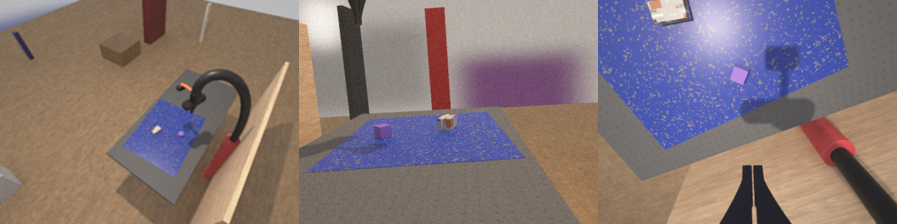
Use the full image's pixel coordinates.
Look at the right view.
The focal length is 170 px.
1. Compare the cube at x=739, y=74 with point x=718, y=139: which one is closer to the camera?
The cube at x=739, y=74
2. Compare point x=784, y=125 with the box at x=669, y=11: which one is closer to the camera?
The box at x=669, y=11
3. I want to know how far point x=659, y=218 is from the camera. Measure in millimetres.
1581 millimetres
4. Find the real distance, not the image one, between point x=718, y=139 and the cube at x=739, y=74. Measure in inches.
7.6 inches
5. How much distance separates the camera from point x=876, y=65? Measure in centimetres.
37.9 centimetres
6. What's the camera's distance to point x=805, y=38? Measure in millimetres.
351 millimetres
